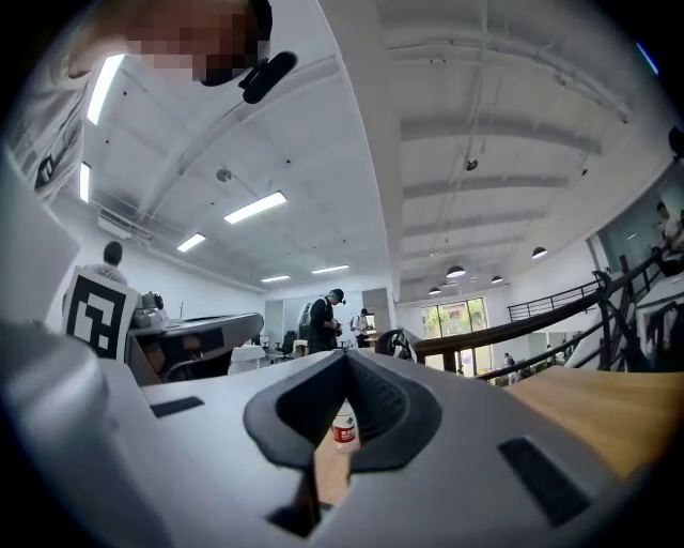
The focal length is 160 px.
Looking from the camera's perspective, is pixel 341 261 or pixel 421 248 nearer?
pixel 421 248

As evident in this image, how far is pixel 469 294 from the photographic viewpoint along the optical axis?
5.877 metres

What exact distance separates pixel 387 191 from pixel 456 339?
116.8 cm

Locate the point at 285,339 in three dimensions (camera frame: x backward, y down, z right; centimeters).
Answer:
(-526.3, 234.8, -215.9)

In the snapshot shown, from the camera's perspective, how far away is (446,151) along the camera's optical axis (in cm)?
211.9

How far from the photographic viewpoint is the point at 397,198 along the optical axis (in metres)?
1.313

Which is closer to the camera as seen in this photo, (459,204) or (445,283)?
(459,204)

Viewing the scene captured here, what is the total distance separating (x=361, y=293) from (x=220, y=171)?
4.991 m

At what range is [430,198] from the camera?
10.392 ft

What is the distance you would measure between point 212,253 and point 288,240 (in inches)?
114.08

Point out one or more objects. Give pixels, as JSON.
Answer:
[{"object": "bottle", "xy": [343, 428]}]

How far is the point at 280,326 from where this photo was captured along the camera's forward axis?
5751 mm

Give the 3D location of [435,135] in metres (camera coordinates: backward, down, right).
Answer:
(-1.790, -2.043, 1.308)

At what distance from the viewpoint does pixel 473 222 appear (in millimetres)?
3796

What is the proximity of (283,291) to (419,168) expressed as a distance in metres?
6.131

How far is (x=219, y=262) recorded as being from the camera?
194.09 inches

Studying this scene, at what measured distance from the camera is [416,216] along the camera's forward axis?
148.64 inches

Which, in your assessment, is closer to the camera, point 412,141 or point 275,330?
point 412,141
